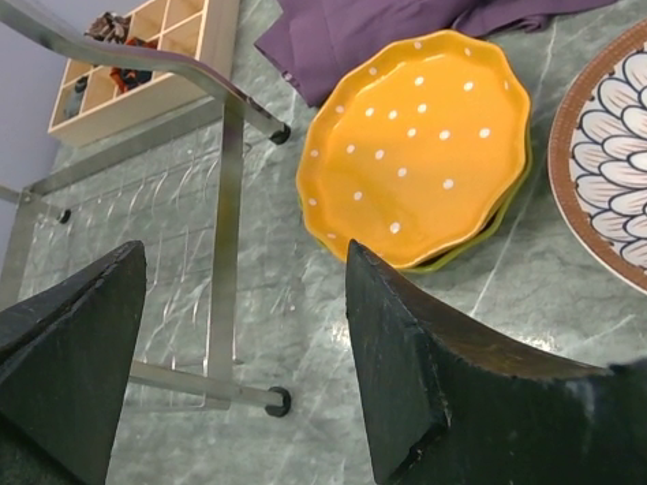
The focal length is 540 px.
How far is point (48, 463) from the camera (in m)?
0.085
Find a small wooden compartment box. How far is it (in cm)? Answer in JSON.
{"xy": [191, 21], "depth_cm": 65.9}
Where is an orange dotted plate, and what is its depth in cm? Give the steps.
Location: (412, 155)
Edges: (341, 258), (488, 43)
Size in pixels = √((488 − 341)² + (258 − 43)²) = 260 px
Real size ≈ 19.2 cm
Depth = focal length × real size / size in pixels = 540 × 19.2 / 260 = 39.9 cm
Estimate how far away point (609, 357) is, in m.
0.313
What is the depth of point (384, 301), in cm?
10.0
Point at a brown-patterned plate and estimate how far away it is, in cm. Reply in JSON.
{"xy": [620, 131], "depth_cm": 33.4}
